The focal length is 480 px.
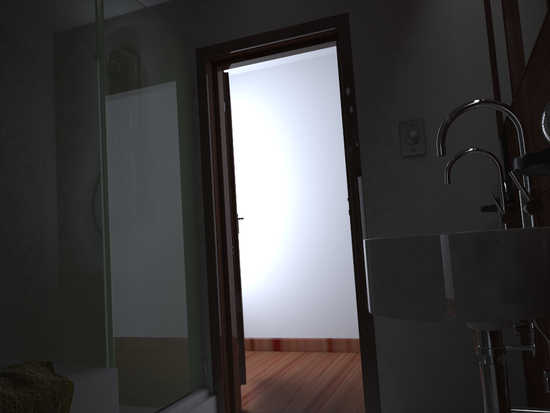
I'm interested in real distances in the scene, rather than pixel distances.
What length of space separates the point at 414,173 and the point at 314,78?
2131 millimetres

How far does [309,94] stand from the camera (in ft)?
13.4

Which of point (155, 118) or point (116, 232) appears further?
point (155, 118)

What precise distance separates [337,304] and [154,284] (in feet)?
6.76

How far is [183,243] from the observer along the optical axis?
2.43m

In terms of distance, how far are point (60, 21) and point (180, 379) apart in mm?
1706

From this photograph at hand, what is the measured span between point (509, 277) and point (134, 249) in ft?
5.17

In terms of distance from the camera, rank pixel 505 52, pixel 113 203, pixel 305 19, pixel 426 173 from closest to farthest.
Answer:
pixel 505 52, pixel 113 203, pixel 426 173, pixel 305 19

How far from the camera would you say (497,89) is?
6.36 feet

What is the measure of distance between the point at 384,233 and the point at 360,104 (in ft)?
2.07

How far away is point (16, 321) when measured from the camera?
202cm

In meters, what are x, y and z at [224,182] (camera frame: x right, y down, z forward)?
(-0.28, -0.13, 2.64)

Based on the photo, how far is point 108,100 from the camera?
78.4 inches

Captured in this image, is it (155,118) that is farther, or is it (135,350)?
(155,118)

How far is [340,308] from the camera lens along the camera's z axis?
12.7ft

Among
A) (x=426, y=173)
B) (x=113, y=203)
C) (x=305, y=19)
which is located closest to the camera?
(x=113, y=203)

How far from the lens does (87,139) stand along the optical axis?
1942mm

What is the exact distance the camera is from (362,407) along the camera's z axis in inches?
98.7

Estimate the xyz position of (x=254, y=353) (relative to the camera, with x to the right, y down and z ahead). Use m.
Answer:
(-0.17, 1.23, 4.00)

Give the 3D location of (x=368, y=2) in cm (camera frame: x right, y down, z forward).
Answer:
(45, -99, 232)

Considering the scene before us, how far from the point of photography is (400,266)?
0.95 m

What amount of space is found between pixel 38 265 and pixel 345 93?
1593mm

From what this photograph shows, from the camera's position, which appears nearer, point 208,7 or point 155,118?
point 155,118
